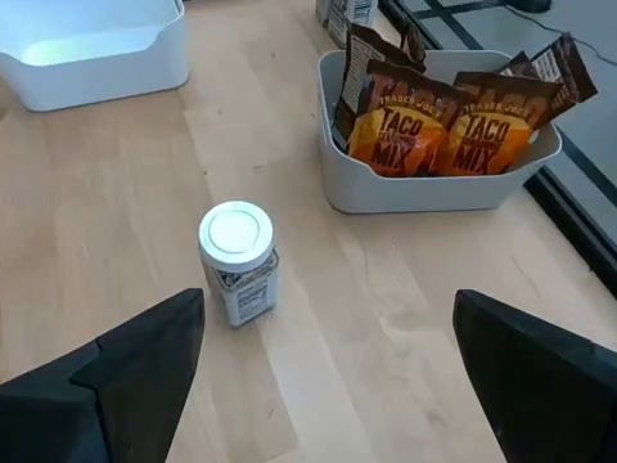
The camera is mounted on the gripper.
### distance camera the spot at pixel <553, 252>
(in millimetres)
I'd say 389 mm.

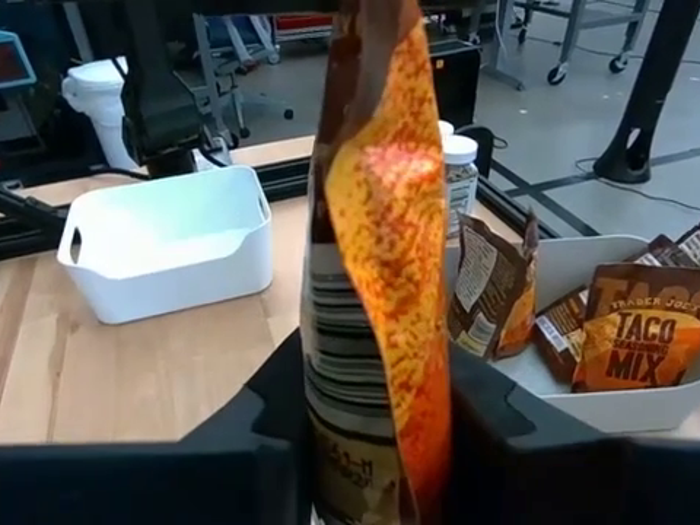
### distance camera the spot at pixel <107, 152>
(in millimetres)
I'd say 2113 mm.

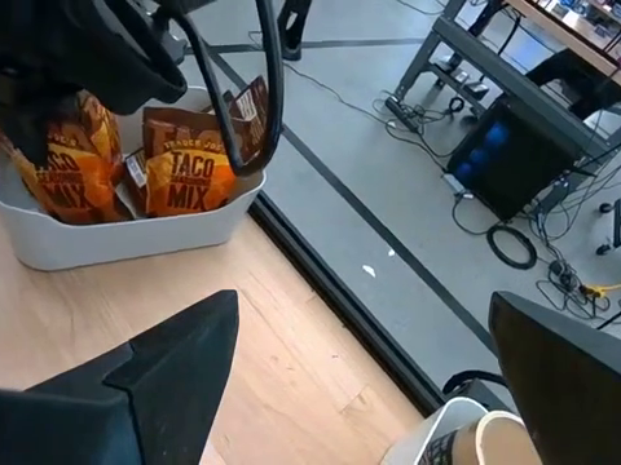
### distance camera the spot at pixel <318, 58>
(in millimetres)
I'd say 2633 mm.

